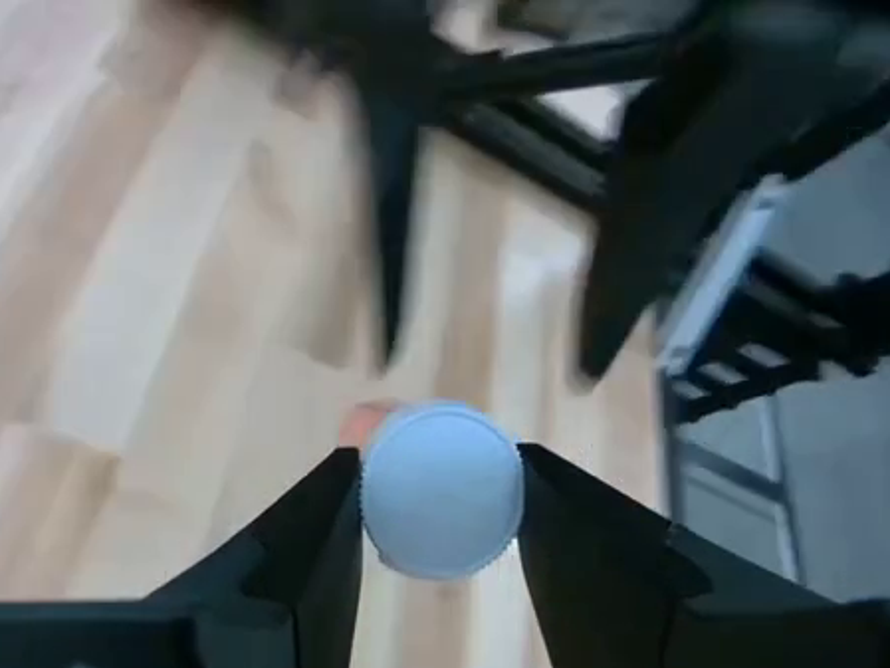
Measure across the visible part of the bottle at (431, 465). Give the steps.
Physical size ≈ 2.7 cm
Edge pixels: (431, 401), (431, 579)
Size in pixels = 579 − 401 = 178 px
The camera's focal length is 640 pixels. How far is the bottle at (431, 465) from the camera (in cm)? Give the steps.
Distance = focal length × physical size / size in pixels = 640 × 2.7 / 178 = 9.7 cm
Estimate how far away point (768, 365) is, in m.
0.604
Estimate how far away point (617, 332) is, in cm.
14.2
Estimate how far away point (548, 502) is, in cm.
8.6
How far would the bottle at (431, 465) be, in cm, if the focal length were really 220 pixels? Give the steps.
Distance = focal length × physical size / size in pixels = 220 × 2.7 / 178 = 3.3 cm
